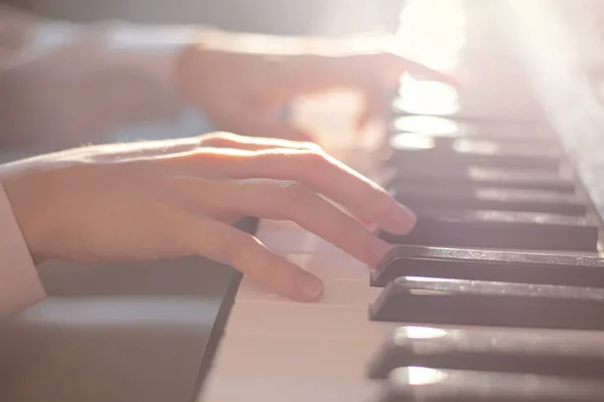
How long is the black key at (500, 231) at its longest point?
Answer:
92 millimetres
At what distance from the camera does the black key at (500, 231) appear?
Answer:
472 millimetres
